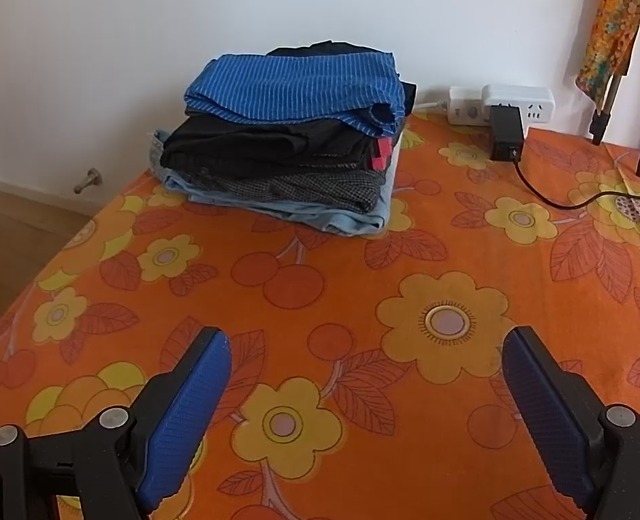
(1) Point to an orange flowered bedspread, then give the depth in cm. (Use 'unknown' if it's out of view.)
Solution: (x=444, y=258), 34.9 centimeters
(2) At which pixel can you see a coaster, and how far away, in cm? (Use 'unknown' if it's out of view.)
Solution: unknown
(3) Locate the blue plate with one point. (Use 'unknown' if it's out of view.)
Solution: unknown
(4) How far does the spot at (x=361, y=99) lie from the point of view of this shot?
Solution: 34.1 centimeters
